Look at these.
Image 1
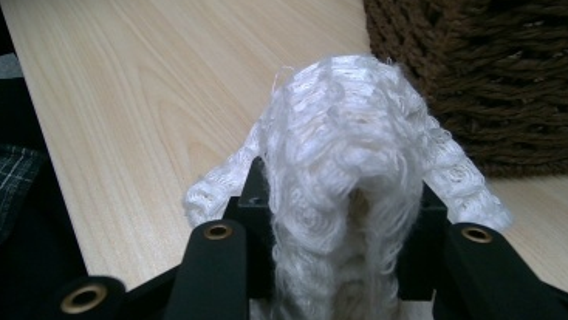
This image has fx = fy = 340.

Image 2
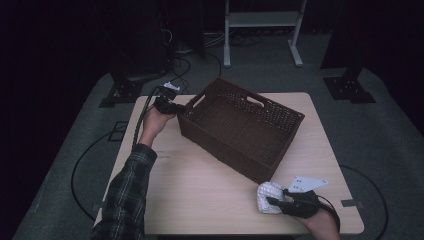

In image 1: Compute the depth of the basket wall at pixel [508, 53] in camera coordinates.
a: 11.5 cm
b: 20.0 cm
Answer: a: 11.5 cm
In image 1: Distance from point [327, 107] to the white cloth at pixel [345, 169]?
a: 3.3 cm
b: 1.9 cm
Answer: b: 1.9 cm
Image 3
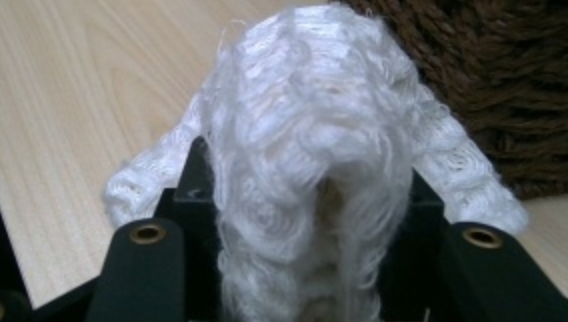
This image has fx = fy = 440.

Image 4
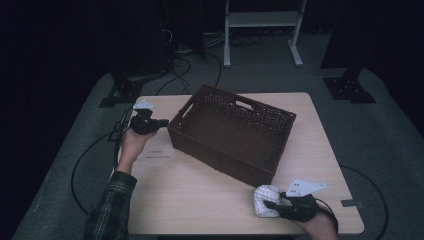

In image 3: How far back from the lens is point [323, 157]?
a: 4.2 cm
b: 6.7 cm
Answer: b: 6.7 cm
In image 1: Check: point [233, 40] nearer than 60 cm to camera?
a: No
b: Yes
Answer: b: Yes
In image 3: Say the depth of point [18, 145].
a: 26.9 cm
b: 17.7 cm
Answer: b: 17.7 cm
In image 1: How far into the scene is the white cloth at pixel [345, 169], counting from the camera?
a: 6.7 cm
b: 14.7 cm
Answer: a: 6.7 cm
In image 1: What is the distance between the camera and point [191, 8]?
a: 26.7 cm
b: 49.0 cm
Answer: a: 26.7 cm
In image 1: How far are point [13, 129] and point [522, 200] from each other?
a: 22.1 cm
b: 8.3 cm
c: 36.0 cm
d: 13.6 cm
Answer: c: 36.0 cm
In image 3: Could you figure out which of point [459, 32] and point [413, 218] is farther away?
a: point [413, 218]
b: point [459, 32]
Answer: b: point [459, 32]
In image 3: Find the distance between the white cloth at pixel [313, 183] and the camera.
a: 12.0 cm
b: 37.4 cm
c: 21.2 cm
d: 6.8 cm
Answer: d: 6.8 cm
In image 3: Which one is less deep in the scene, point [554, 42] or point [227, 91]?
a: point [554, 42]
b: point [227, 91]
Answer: b: point [227, 91]
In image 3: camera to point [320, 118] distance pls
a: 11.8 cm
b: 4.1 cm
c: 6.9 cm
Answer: c: 6.9 cm
